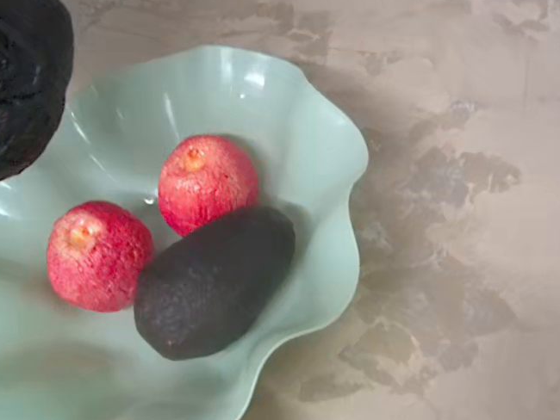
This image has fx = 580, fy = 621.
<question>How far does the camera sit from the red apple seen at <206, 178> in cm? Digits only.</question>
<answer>31.3</answer>
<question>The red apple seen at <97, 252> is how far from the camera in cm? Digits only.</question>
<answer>30.6</answer>
